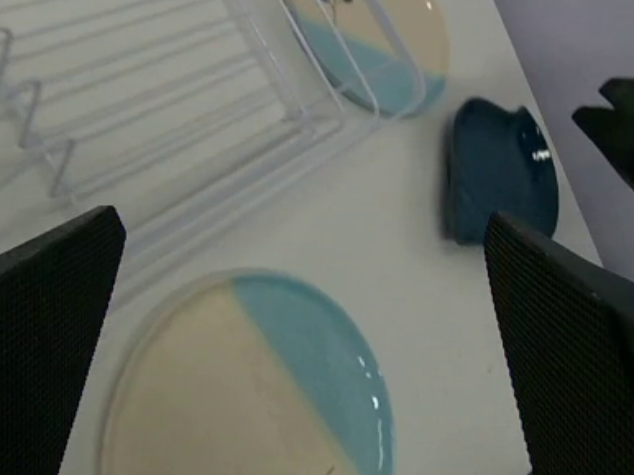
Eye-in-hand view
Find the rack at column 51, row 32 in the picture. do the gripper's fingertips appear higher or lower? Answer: lower
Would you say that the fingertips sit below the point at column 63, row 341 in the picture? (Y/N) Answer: N
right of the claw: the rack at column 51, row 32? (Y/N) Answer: N
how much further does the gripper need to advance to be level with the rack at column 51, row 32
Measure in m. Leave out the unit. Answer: 0.219
